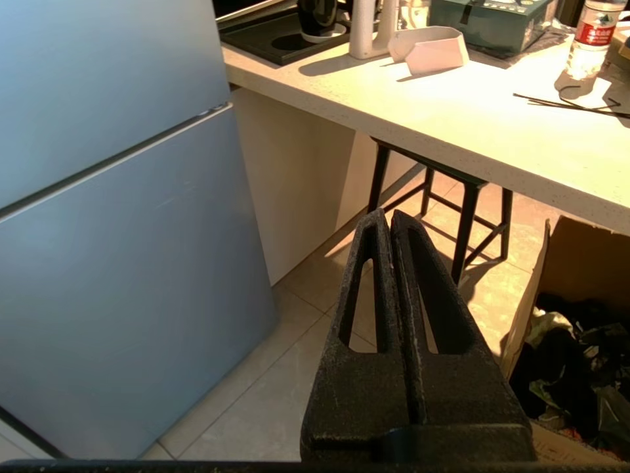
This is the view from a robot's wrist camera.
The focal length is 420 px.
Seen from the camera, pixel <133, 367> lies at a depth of 95.9 cm.
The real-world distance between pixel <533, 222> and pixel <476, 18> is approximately 104.5 cm.
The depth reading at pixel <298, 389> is 121.4 cm.
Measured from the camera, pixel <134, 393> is 99.9 cm away.
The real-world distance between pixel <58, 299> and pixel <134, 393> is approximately 34.6 cm.
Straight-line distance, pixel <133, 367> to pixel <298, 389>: 46.0 cm.
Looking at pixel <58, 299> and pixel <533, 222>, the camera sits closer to pixel <58, 299>.
